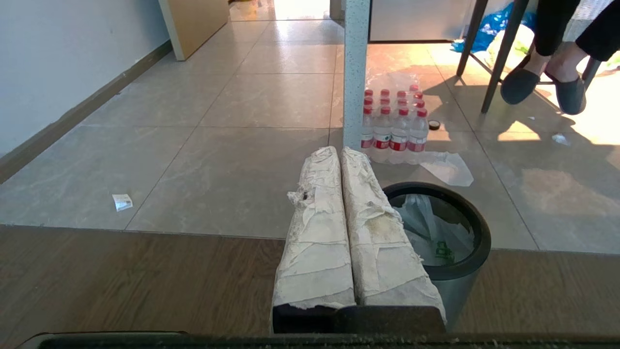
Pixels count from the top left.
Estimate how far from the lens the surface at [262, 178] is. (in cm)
I'd estimate 117.3 centimetres.
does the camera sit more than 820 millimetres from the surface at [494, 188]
yes
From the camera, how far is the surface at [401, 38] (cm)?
That's 229.4 centimetres.
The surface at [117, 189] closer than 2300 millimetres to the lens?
yes
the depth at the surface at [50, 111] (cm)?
Roughly 141.5 centimetres from the viewpoint.
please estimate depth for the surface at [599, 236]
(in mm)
The camera is 938 millimetres from the surface at [599, 236].
